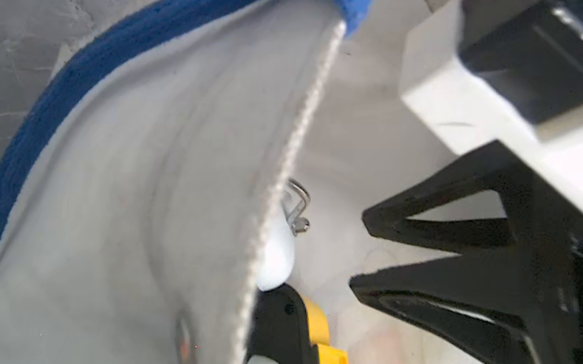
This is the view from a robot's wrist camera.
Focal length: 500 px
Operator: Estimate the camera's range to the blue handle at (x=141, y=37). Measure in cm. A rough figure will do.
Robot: 12 cm
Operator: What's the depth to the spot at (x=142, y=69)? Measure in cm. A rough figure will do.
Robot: 12 cm
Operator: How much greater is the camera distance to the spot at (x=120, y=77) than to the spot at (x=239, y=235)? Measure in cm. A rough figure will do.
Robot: 5 cm
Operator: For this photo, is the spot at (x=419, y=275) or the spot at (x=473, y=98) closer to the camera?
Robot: the spot at (x=473, y=98)
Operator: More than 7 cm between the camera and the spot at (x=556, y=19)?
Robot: yep
